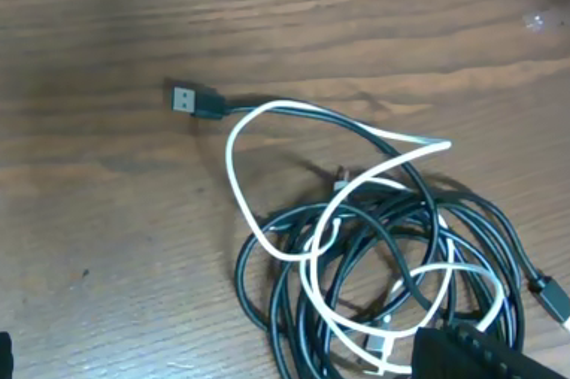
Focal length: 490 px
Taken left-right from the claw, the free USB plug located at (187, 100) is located 1.5cm left.
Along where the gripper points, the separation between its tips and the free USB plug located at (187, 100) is 19.2cm.
